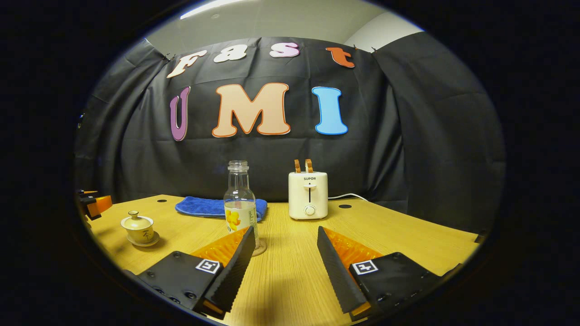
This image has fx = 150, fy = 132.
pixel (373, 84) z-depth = 65 centimeters
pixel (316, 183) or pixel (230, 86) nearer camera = pixel (316, 183)
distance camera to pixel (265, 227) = 37 centimeters
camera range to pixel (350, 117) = 65 centimeters
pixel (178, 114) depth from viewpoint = 58 centimeters
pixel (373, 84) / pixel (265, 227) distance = 99 centimeters
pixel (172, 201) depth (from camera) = 51 centimeters
